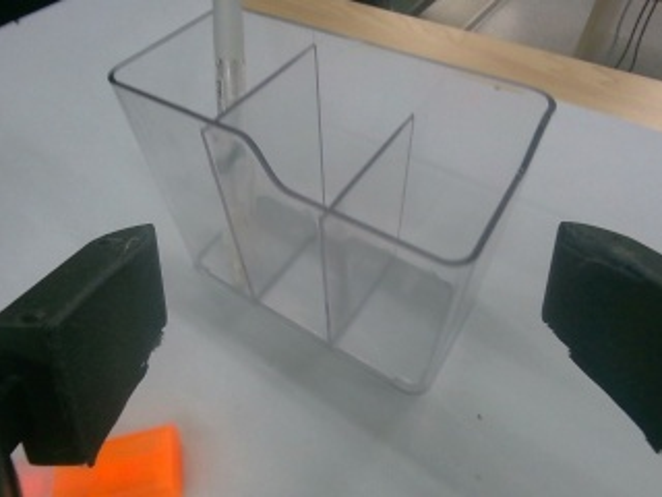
Find the distance between the organizer at (340, 230) and the camera.

127 mm

Does the surface at (135, 206) appear closer to the camera than the surface at (414, 131) in this picture? Reply YES or NO.

NO

Which of these two is further from the camera: the surface at (224, 268), the thin white pen at (226, 50)?

the surface at (224, 268)

i need the depth for the surface at (489, 284)

211 mm

quick check: the surface at (121, 110) or the surface at (371, 317) closer to cam?

the surface at (371, 317)

